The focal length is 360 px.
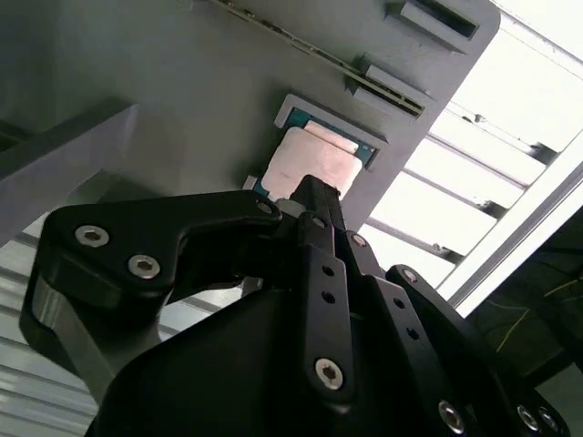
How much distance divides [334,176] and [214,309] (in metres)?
0.146

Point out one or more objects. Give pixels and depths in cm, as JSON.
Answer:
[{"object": "cpu", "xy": [311, 162], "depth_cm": 18.3}]

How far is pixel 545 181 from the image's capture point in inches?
8.11

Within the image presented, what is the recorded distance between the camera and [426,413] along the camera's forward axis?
6.2 centimetres

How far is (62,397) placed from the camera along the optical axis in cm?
33.3

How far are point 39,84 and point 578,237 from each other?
1387 millimetres

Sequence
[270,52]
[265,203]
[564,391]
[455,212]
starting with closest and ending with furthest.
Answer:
[265,203] → [270,52] → [455,212] → [564,391]

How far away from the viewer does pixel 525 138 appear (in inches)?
7.69

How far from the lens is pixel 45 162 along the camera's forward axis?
126mm

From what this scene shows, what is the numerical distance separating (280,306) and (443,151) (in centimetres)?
15.6

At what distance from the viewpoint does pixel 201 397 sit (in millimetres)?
57

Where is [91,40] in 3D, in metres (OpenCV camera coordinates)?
(-0.096, -0.085, 0.173)

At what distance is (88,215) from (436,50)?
16.4 centimetres

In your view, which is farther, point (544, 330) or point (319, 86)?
point (544, 330)

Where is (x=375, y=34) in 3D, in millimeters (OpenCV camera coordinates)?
(40, -85, 166)

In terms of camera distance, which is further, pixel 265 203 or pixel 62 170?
pixel 62 170

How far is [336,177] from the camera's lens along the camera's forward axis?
0.613ft

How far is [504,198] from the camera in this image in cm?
21.4
